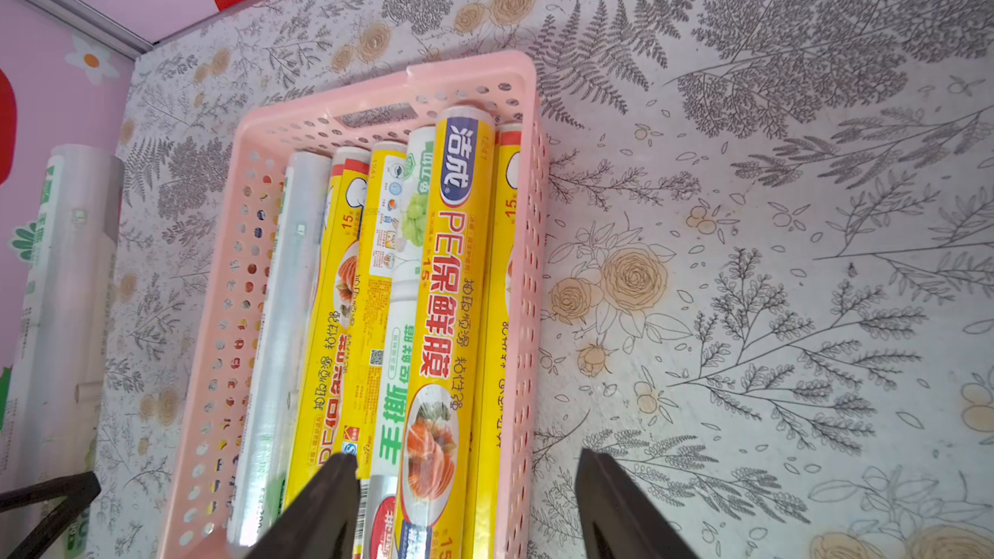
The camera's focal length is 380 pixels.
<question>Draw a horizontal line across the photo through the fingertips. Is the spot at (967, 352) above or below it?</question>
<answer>Above</answer>
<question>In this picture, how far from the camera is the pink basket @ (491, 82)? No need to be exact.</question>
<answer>~23 centimetres</answer>
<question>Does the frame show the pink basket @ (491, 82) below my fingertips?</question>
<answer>No</answer>
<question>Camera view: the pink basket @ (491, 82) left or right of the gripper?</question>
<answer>Right</answer>
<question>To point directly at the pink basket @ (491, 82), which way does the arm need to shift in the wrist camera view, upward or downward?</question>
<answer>Up</answer>
